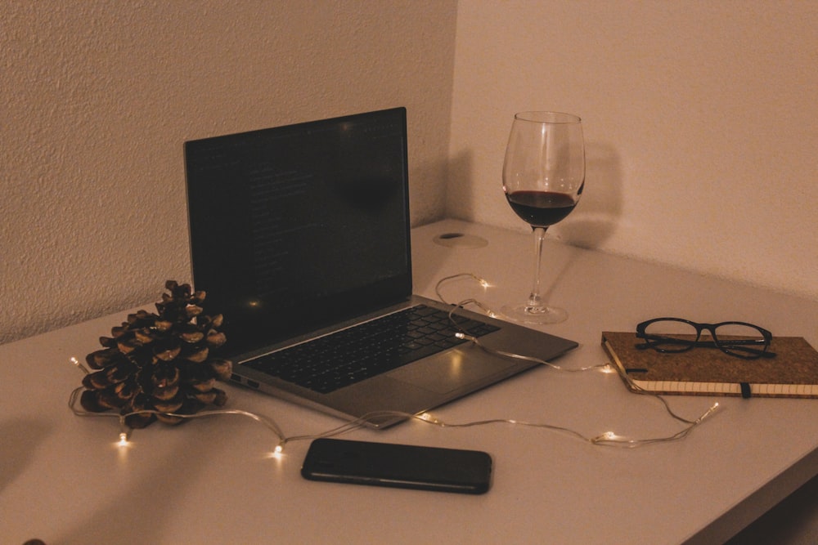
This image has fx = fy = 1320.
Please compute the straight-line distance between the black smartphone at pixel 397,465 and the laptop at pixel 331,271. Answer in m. Approximately 0.298m.
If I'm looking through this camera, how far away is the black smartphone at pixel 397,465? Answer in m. Approximately 1.023m.
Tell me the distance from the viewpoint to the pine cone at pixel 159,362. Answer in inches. Approximately 41.7in.
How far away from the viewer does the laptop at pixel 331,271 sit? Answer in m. Approximately 1.271m.
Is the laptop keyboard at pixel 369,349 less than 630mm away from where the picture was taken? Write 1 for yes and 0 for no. 0
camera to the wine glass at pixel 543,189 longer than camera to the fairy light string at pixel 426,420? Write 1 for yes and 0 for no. 1
